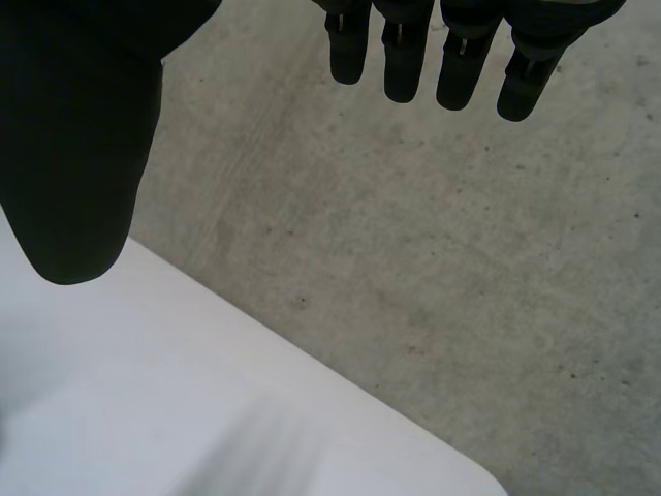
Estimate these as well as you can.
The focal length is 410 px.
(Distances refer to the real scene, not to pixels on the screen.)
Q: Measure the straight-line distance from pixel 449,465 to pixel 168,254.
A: Around 593 mm, point to point.
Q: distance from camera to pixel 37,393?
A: About 350 mm.
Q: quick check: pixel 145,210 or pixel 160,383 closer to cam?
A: Should be pixel 160,383.
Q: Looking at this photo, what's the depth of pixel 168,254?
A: 754 mm.
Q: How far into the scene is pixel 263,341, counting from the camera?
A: Looks like 667 mm.
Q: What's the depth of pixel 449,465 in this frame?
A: Close to 617 mm.
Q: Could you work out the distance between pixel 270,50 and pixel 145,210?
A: Somewhere around 366 mm.
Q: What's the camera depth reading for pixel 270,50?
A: 685 mm from the camera.
